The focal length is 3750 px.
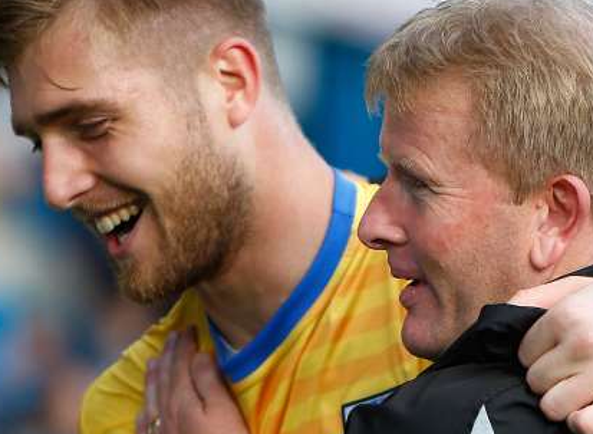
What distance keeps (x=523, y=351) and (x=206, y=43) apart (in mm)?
2106

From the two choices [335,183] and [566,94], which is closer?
[566,94]

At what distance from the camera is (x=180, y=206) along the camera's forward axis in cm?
632

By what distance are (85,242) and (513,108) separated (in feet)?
50.0

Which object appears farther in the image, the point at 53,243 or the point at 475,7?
the point at 53,243

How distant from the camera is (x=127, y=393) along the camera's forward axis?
680 centimetres

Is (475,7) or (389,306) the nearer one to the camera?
(475,7)

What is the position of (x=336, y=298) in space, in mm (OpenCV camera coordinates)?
(68, 137, 6339)

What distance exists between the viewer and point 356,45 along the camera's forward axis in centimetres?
2163

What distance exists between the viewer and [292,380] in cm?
624

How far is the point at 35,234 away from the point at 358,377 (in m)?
13.7

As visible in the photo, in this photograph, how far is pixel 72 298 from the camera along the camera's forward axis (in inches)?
764

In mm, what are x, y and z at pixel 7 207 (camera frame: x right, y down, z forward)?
(-1513, -49, 19686)

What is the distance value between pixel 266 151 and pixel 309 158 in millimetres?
129

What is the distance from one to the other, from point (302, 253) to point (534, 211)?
1622mm

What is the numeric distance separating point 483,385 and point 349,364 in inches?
65.1

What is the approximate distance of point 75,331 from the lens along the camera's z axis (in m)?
18.6

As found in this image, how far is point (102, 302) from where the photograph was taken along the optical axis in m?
19.1

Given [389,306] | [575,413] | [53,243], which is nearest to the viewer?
[575,413]

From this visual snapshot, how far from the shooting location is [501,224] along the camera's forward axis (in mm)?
4883

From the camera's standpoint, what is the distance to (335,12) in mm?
21590

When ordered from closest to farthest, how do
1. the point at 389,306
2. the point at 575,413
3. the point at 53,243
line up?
the point at 575,413
the point at 389,306
the point at 53,243

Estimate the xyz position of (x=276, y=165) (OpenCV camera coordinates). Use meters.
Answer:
(-0.04, -0.09, 6.54)
